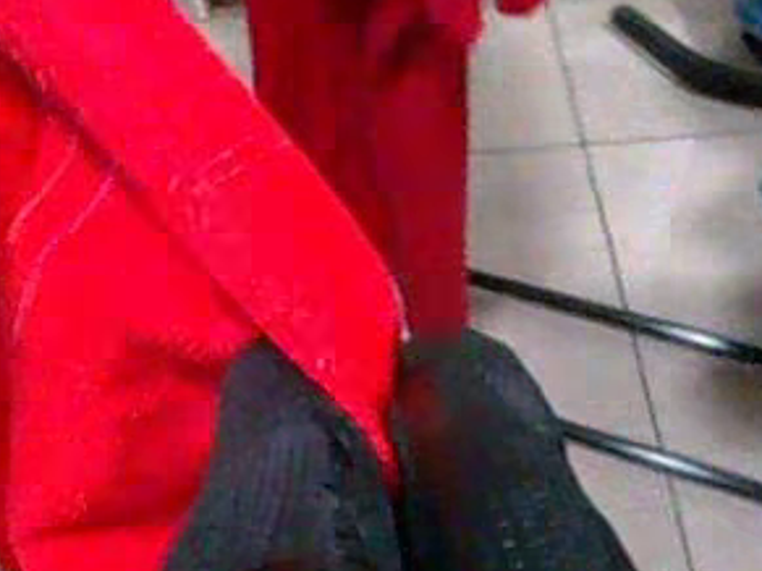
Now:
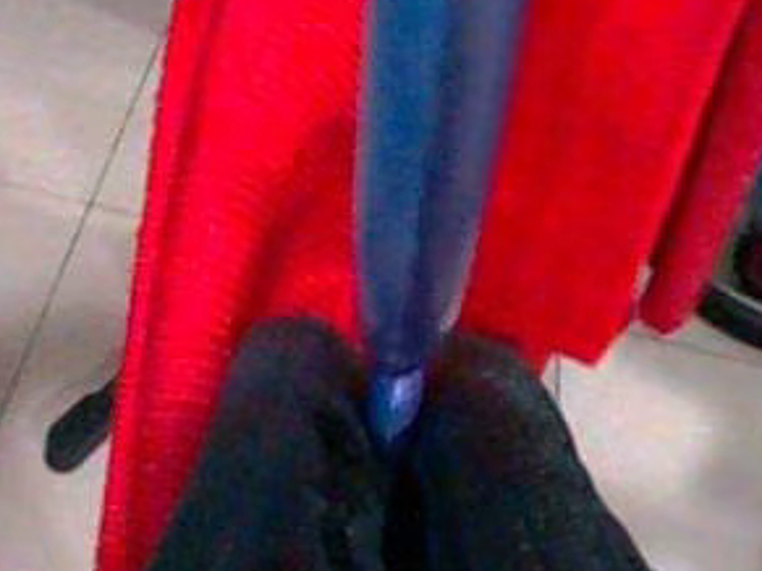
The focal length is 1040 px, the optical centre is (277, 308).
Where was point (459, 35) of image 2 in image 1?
moved
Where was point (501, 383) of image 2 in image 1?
on the gripper
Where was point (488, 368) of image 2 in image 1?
on the gripper
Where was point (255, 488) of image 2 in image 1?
on the gripper
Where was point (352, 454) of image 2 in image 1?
on the gripper
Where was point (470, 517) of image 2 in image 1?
on the gripper
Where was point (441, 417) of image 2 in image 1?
on the gripper
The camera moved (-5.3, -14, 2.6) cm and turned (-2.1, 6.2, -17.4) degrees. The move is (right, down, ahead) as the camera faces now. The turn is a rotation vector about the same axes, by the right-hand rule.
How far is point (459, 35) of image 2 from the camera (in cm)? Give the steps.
Match in image 1: it moved, so can't triangulate
Estimated depth ≈ 6.2 cm
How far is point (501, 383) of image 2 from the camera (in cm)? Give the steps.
Match in image 1: it moves with the camera, so can't triangulate
Estimated depth ≈ 7.9 cm
